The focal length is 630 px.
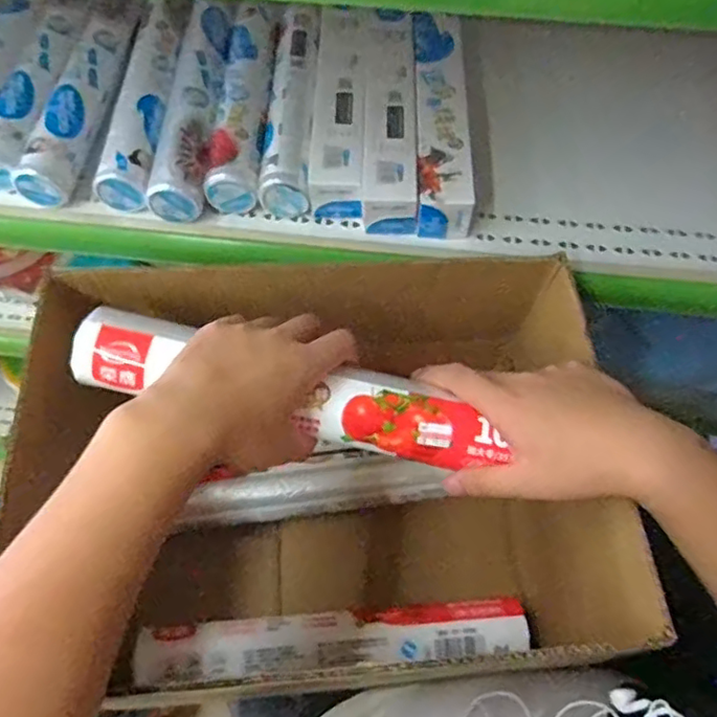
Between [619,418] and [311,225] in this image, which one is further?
[311,225]

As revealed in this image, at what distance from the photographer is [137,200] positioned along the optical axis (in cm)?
57.3

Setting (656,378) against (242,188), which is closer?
(242,188)

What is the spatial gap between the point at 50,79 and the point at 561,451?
597 millimetres

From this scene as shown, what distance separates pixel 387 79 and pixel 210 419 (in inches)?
16.11

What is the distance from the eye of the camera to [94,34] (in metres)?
0.652

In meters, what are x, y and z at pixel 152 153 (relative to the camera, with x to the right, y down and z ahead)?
(-0.191, -0.190, 0.578)

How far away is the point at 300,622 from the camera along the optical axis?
587 mm

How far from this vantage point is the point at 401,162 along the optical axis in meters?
0.555

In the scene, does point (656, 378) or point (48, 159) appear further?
point (656, 378)

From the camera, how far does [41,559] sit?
316 mm

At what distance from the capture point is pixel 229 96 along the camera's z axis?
1.973ft

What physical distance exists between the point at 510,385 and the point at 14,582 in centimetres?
31.5

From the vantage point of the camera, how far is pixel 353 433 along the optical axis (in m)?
0.445

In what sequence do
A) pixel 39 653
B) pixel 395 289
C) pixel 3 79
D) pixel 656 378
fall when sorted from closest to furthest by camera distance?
pixel 39 653 → pixel 395 289 → pixel 3 79 → pixel 656 378

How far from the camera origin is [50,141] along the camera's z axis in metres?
0.565

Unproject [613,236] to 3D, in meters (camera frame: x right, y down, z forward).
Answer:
(0.235, -0.113, 0.571)

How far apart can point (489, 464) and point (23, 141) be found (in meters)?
0.514

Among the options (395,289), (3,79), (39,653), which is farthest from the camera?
(3,79)

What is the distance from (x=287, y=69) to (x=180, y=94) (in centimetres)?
10.8

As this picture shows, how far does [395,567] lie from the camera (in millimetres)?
676

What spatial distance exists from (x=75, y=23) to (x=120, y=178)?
237 mm

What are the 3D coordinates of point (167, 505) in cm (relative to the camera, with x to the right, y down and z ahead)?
(-10.5, 8.1, 34.8)
